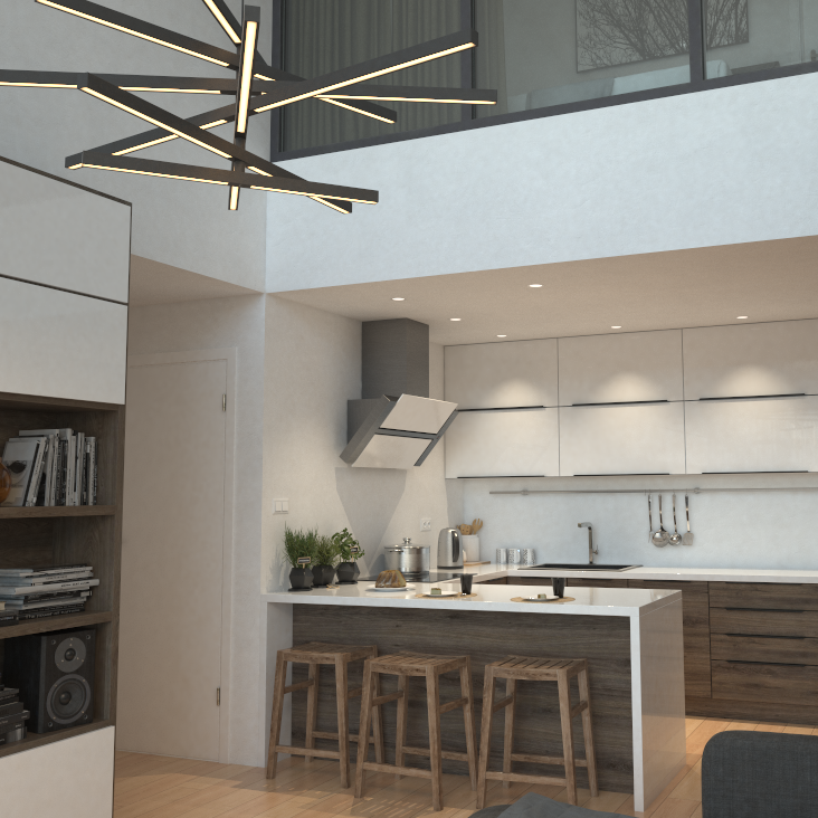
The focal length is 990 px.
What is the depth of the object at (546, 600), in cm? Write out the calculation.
Edges: (511, 599), (574, 599)
True size ≈ 29.6 cm
Size in pixels = 574 − 511 = 63 px
Depth = focal length × true size / size in pixels = 990 × 29.6 / 63 = 465.1 cm
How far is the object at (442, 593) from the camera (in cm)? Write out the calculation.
Edges: (422, 594), (459, 595)
True size ≈ 17.6 cm
Size in pixels = √((459 − 422)² + (595 − 594)²) = 37 px
Depth = focal length × true size / size in pixels = 990 × 17.6 / 37 = 470.9 cm
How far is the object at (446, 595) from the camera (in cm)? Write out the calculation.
Edges: (415, 595), (478, 595)
True size ≈ 31.0 cm
Size in pixels = 478 − 415 = 63 px
Depth = focal length × true size / size in pixels = 990 × 31.0 / 63 = 487.1 cm
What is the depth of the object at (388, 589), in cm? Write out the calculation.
Edges: (365, 588), (416, 588)
True size ≈ 26.2 cm
Size in pixels = 416 − 365 = 51 px
Depth = focal length × true size / size in pixels = 990 × 26.2 / 51 = 508.6 cm
